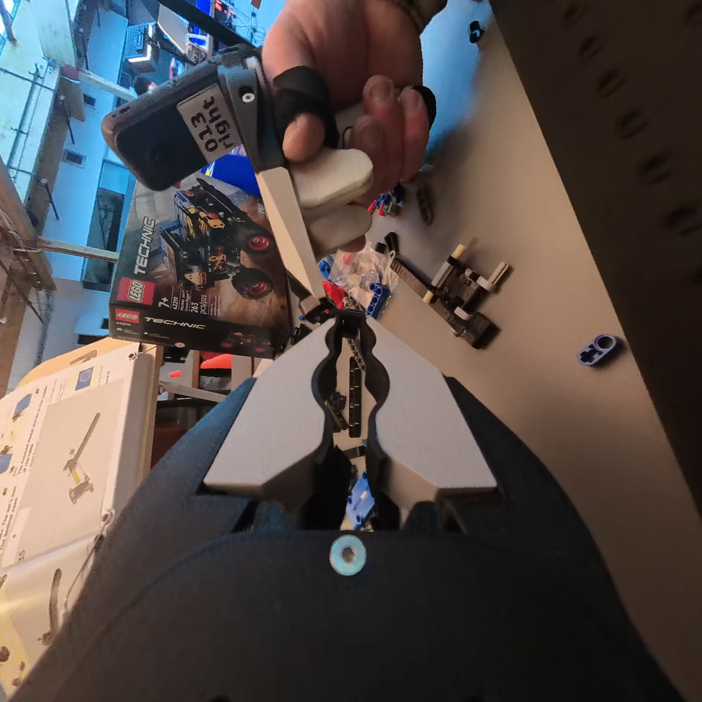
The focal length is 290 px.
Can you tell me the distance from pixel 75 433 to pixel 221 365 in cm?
179.1

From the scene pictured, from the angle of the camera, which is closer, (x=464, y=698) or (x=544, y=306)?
(x=464, y=698)

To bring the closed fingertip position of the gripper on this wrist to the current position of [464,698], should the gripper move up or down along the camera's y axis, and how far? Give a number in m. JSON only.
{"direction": "down", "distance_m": 0.058}

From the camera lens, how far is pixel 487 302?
16.9 cm

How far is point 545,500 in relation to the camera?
61 mm

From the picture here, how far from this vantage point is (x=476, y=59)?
0.190 meters

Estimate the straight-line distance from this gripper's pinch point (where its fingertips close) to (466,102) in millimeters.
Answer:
171

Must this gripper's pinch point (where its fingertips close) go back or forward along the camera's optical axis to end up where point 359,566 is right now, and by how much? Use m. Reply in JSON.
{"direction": "back", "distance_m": 0.102}

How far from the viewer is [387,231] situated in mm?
252

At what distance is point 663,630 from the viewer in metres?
0.103

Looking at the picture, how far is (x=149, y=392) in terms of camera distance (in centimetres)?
37.3

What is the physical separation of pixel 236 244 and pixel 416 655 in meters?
0.450

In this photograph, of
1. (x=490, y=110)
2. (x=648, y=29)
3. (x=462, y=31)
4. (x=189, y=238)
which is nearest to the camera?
(x=648, y=29)

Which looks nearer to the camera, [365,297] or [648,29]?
[648,29]

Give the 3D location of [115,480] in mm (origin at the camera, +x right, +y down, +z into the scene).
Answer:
(-238, 132, 298)

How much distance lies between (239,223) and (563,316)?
43.2 cm

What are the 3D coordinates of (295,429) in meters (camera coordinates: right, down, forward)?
(-0.014, 0.020, 0.077)

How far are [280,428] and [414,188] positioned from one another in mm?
221

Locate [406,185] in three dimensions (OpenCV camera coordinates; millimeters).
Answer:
(45, -134, 238)

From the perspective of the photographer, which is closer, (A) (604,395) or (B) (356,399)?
(A) (604,395)

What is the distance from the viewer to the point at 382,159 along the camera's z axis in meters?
0.176

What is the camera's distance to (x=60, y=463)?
340 mm

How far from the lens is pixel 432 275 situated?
0.206m

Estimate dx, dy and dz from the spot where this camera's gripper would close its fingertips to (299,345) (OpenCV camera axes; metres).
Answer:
(-0.019, 0.013, -0.041)

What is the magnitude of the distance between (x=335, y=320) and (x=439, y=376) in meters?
0.052

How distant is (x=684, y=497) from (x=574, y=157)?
0.445 ft

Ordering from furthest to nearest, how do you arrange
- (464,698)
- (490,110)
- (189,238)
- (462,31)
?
(189,238)
(462,31)
(490,110)
(464,698)
